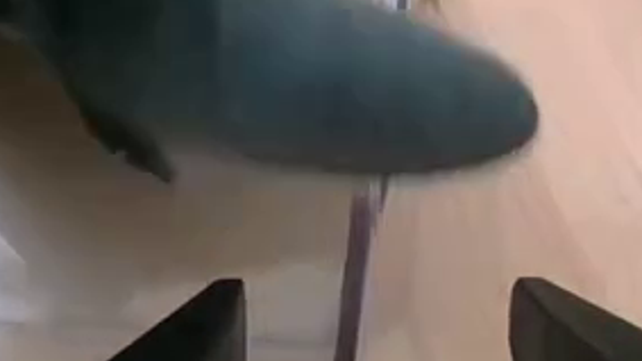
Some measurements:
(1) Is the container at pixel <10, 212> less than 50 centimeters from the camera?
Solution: yes
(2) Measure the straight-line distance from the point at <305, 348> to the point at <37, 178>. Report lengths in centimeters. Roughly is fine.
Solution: approx. 10 centimeters
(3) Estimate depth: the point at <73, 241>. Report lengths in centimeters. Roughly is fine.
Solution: approx. 21 centimeters
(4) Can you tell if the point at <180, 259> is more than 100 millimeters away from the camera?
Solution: yes
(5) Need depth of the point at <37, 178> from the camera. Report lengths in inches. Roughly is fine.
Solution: approx. 9 inches
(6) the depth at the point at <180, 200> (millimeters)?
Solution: approx. 206 millimeters
